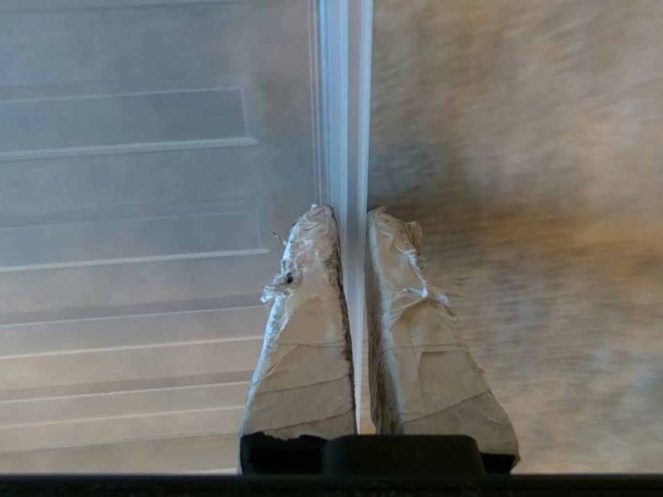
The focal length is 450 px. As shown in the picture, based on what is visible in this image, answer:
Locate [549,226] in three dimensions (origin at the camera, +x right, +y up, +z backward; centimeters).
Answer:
(6.8, 0.7, -14.1)

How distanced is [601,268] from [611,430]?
0.10m

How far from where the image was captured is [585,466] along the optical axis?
218 millimetres

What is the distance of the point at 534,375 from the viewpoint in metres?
0.18

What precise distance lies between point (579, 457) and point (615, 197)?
14.0 centimetres

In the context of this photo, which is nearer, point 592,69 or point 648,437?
point 592,69

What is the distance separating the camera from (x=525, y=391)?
0.595 ft

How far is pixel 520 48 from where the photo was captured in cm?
11.2

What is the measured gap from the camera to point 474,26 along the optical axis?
107mm

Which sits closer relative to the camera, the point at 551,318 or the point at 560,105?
the point at 560,105

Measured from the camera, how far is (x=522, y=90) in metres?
0.12

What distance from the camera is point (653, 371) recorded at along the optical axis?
187mm

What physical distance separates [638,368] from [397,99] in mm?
155

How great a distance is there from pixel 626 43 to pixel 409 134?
0.06 meters

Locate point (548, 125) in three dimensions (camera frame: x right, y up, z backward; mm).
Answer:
(59, 33, -123)

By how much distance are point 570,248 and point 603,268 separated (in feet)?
0.06

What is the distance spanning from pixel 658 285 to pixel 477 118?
0.329 ft

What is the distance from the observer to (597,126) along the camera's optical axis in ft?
0.41

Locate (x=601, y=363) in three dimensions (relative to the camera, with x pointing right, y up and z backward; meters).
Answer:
(0.107, -0.046, -0.180)

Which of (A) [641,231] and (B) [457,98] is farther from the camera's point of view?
(A) [641,231]

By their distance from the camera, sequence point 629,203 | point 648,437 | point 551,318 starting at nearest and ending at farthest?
point 629,203
point 551,318
point 648,437

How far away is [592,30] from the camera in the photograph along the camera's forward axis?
11.2cm

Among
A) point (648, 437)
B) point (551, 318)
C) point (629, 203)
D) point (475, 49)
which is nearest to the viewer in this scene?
point (475, 49)
